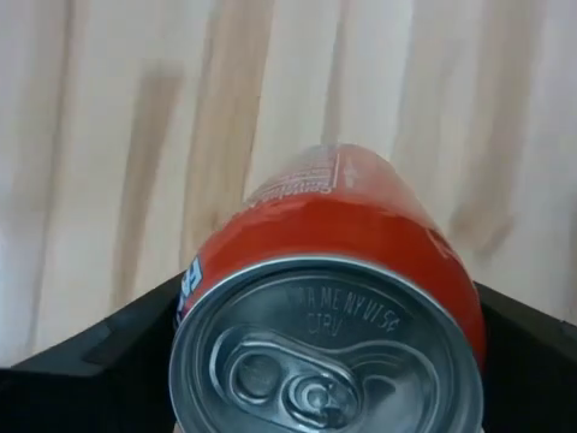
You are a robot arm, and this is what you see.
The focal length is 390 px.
(1) How far back from the lens is the spot at (308, 367)?
Solution: 6.7 cm
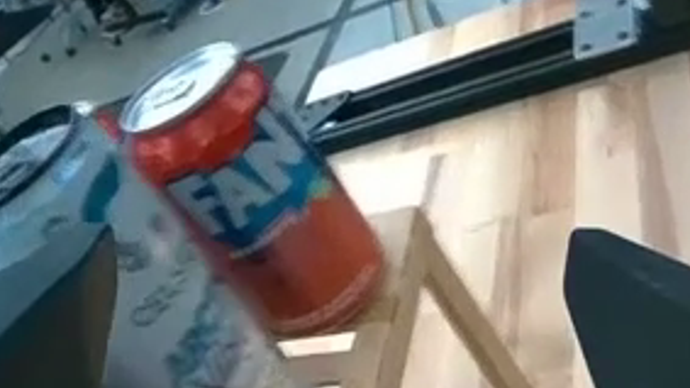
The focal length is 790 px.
(2) How far back from the lens is the spot at (154, 308)?
Solution: 23.6 cm
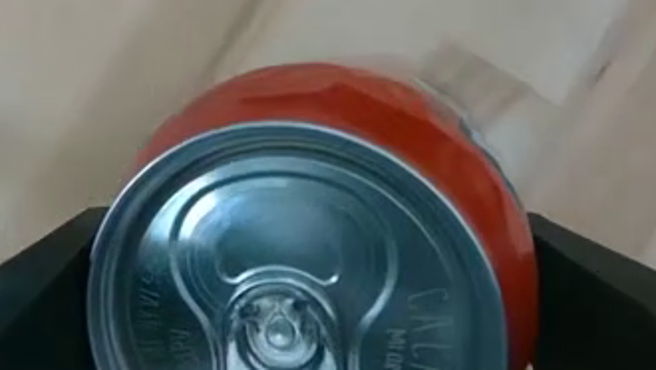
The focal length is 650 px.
(3) How far back from the lens is the spot at (82, 24)?
Solution: 19.4 cm
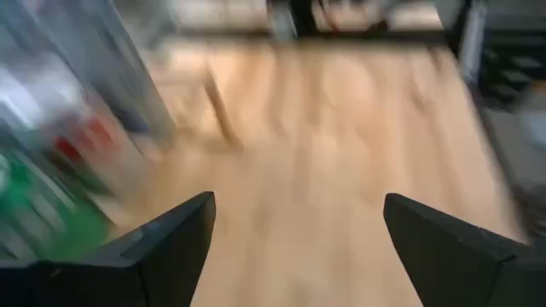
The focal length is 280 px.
(4) How far back from the lens is the spot at (380, 260)?
Solution: 38.7 cm
